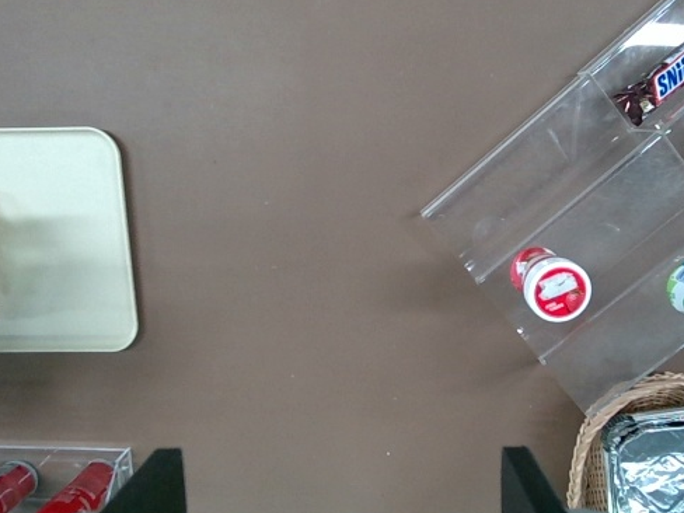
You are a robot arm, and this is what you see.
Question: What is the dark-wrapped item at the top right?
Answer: It is a Snickers candy bar.

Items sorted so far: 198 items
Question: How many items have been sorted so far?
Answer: So far, 198 items have been sorted.

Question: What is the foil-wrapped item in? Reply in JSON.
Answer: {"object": "foil-wrapped item", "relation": "in", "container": "wicker basket"}

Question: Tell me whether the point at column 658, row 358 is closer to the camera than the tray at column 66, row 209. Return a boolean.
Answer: True

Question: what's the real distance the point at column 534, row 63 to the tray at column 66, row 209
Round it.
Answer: Roughly 52 centimetres

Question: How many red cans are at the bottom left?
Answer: Two cans

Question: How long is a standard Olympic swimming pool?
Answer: 50 metres

